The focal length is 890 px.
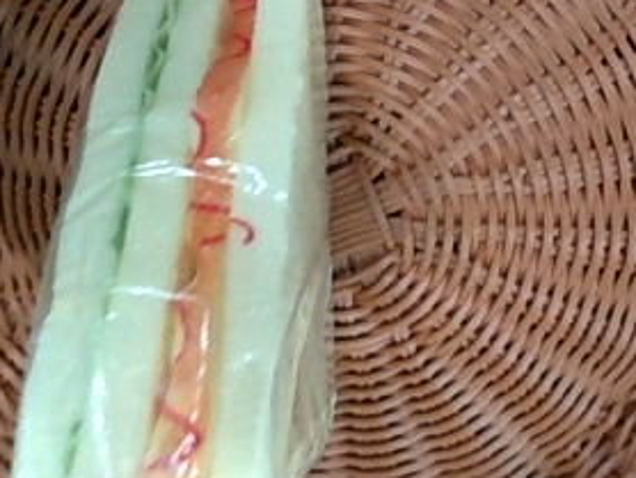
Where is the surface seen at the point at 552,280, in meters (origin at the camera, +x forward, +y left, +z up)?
(0.252, -0.068, -0.012)

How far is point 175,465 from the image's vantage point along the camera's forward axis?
6.53 inches

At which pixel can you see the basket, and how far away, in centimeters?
(632,136), 24.1 centimeters

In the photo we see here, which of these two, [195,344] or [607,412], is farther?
[607,412]

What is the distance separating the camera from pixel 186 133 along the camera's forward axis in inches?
7.53

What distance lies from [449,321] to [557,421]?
0.05 metres

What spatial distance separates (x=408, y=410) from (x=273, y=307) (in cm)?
11.2

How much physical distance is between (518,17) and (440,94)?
30mm

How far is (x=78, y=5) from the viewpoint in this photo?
257 mm

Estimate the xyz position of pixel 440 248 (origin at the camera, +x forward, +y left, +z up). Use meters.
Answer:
(0.257, -0.036, -0.002)

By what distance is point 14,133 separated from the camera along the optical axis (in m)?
0.27

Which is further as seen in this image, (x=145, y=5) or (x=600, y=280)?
(x=600, y=280)

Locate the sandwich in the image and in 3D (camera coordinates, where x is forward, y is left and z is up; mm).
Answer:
[197, 296], at (177, 23, -11)

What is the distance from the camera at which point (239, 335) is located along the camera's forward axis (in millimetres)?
175

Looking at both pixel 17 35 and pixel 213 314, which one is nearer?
pixel 213 314

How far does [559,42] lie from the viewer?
0.774ft

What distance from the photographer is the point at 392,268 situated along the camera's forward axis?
263 mm

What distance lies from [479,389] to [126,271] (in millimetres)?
130

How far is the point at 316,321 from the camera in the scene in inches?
8.18
